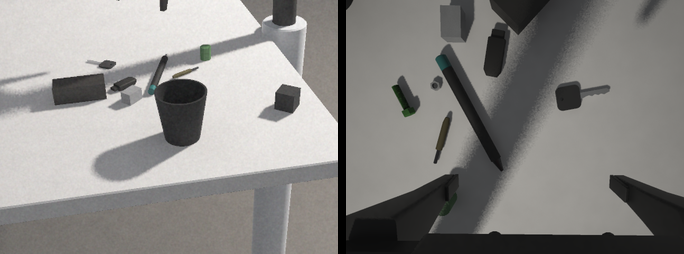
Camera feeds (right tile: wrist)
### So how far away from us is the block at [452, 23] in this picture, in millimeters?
~202 millimeters

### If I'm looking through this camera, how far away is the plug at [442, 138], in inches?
~9.1 inches

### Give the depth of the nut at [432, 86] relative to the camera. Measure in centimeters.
~22.7 centimeters

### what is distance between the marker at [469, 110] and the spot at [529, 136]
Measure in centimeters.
~7.5 centimeters

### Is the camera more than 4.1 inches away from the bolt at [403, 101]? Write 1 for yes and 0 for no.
1

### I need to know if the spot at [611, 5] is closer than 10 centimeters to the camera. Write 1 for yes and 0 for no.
0

